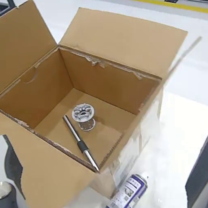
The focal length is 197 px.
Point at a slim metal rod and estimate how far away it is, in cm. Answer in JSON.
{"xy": [80, 144], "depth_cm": 48.7}
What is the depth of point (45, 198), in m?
0.255
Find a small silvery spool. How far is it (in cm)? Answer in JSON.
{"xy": [84, 114], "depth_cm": 50.4}
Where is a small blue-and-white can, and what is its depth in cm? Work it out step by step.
Pixel: (127, 195)
Opposite edges: (118, 190), (136, 203)
Size in the image = sqrt((136 - 118)**2 + (203 - 190)**2) = 22 px
True size ~ 4.3 cm
Distance = focal length * true size / size in the image = 197 * 4.3 / 22 = 38.5 cm
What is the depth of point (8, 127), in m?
0.355
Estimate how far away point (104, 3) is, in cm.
229.1
